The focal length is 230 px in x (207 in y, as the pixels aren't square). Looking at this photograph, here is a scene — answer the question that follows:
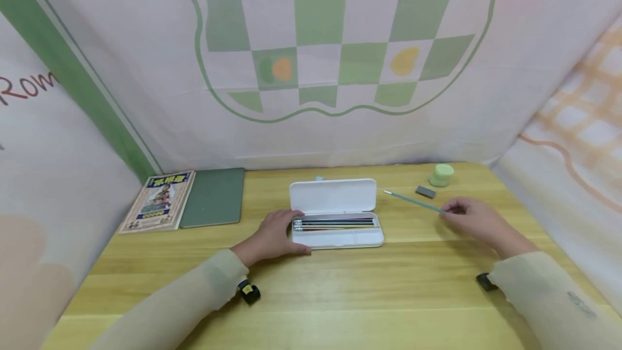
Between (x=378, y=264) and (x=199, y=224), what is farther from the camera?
(x=199, y=224)

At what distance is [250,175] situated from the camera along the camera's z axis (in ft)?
2.287

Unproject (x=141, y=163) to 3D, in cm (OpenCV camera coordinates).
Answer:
(-44.3, -3.6, 65.0)

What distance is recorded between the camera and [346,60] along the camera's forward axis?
452 millimetres

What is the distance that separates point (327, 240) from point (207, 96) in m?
0.438

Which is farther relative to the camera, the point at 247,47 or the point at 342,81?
the point at 342,81

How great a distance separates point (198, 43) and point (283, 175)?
15.99 inches

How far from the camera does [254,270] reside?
485 millimetres

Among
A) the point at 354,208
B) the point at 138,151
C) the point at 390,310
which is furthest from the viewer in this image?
the point at 138,151

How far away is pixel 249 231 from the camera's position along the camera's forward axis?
56.5cm

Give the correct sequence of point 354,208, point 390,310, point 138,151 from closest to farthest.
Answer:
point 390,310
point 354,208
point 138,151

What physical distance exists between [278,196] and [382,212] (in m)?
0.269

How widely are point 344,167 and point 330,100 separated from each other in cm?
25.8

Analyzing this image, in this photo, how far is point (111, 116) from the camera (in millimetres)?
556

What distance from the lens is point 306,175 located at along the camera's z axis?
684 mm

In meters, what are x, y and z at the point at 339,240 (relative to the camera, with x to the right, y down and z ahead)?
(0.090, 0.162, 0.518)

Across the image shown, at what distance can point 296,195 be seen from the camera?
0.550 meters

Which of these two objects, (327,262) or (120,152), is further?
(120,152)

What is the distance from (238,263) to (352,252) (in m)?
0.243

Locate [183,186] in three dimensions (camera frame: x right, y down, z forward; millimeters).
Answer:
(-324, 37, 649)

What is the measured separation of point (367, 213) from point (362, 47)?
393 millimetres

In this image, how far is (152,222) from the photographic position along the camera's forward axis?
57.0 cm

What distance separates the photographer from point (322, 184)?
1.787ft
